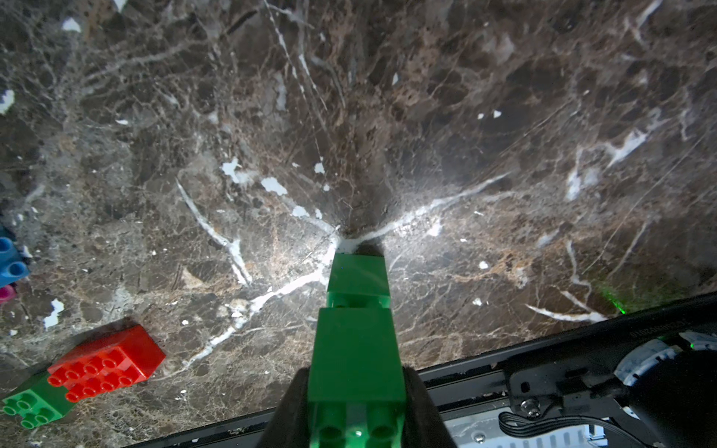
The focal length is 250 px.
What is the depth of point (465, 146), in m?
0.13
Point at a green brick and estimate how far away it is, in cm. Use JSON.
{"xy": [357, 388], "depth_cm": 7.7}
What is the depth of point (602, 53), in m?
0.12
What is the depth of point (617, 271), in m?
0.16
